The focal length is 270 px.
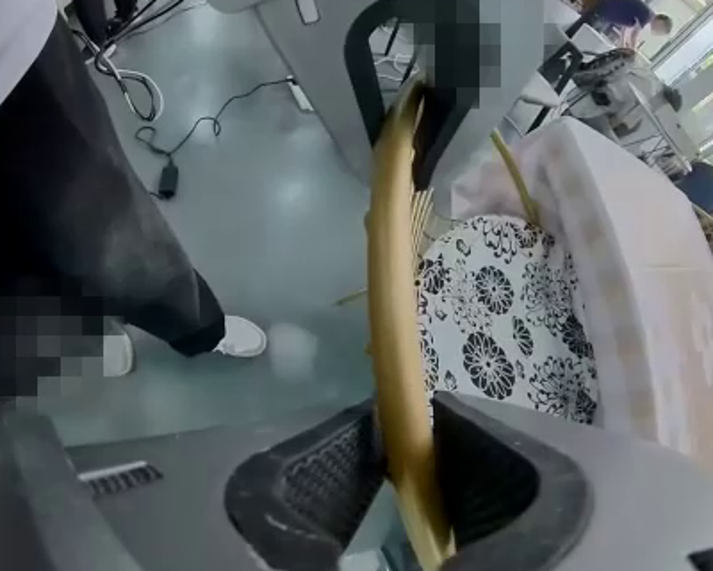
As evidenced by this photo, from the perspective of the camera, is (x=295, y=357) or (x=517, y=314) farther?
(x=295, y=357)

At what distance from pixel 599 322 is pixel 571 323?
141mm

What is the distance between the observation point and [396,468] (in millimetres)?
89

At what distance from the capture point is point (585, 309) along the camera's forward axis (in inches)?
11.09

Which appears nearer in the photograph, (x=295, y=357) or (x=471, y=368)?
(x=471, y=368)

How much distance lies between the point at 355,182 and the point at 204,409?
88.7 centimetres

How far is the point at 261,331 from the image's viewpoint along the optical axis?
2.530ft

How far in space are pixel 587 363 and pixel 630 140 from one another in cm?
177.5

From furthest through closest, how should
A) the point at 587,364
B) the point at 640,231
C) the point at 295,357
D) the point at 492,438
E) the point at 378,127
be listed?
the point at 295,357, the point at 587,364, the point at 640,231, the point at 378,127, the point at 492,438

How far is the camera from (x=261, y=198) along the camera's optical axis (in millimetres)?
892

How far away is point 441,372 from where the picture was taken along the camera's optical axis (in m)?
0.34

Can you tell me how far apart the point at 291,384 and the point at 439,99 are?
0.80m

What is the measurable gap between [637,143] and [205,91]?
7.793ft

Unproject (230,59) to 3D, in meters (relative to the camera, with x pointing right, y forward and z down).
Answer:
(-0.644, 1.000, -1.025)

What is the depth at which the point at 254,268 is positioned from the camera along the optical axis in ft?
2.74

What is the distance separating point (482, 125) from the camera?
0.10 m

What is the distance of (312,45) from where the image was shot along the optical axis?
7.3 cm

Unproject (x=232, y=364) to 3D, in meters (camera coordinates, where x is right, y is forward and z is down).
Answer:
(-0.355, 0.754, 0.226)

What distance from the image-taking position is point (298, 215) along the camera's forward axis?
0.91m

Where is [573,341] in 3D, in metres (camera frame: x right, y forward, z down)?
(0.372, 0.376, 0.109)

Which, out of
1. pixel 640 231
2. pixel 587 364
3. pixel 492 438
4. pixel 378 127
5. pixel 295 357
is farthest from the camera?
pixel 295 357

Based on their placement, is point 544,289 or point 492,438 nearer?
point 492,438

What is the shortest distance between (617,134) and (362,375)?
6.732 feet
